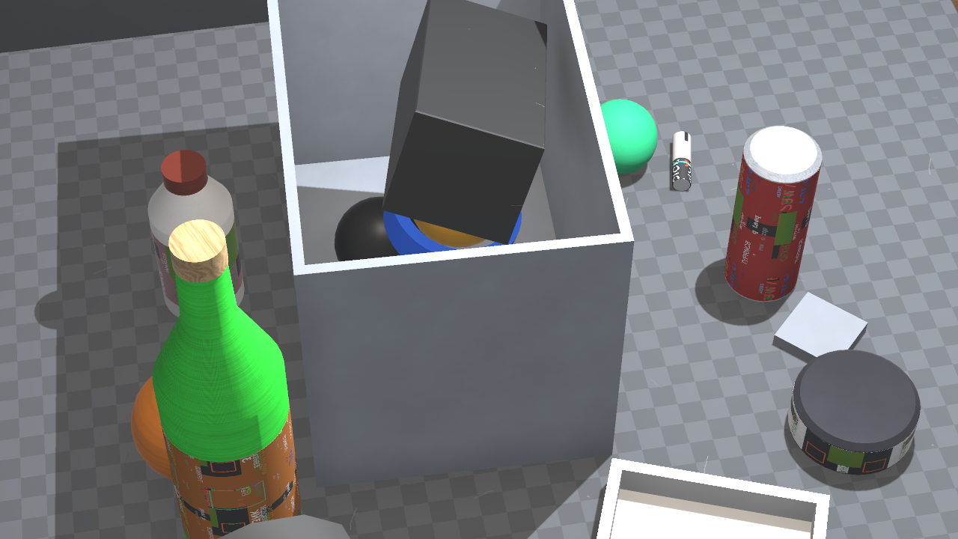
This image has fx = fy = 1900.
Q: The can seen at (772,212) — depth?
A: roughly 129 centimeters
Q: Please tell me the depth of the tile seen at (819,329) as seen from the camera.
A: roughly 134 centimeters
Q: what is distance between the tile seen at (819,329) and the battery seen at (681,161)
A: roughly 18 centimeters
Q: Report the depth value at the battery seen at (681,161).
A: roughly 144 centimeters
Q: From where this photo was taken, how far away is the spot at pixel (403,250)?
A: roughly 131 centimeters
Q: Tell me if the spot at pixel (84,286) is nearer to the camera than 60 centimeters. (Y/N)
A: N
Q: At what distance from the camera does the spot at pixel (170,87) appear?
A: roughly 151 centimeters
